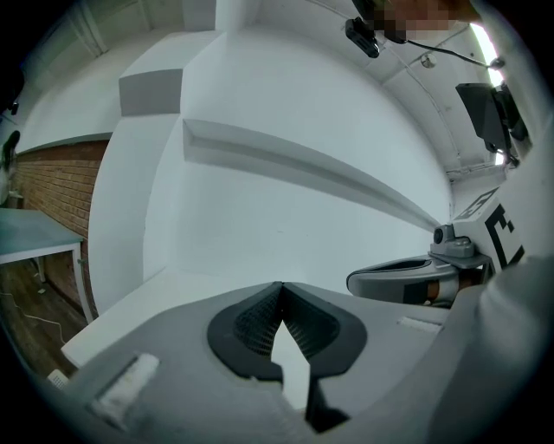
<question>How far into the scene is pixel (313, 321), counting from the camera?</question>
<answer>6.4 cm</answer>
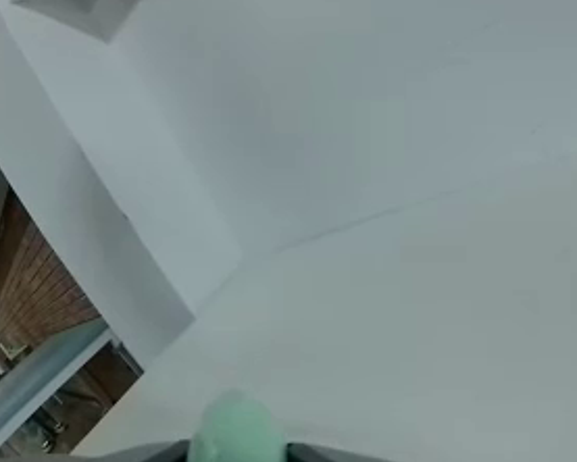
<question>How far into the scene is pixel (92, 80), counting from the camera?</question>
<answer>50.4 cm</answer>
